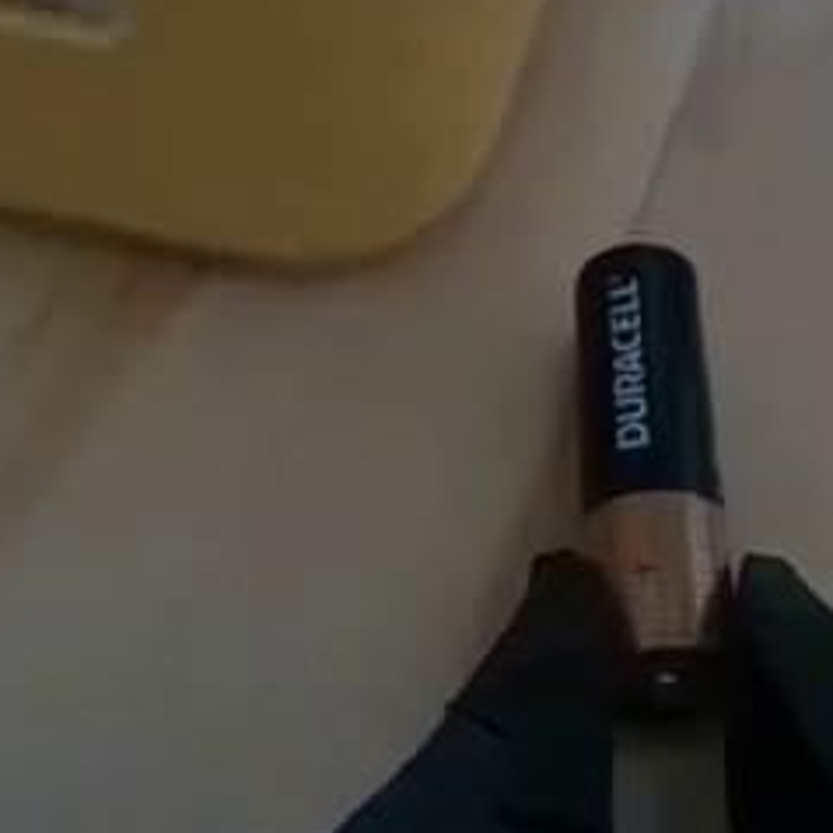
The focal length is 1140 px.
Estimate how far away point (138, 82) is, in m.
0.11
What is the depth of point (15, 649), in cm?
10.4
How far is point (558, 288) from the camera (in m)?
0.13
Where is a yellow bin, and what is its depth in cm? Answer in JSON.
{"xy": [260, 120], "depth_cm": 10.9}
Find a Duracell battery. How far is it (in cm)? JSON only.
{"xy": [656, 551], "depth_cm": 10.2}
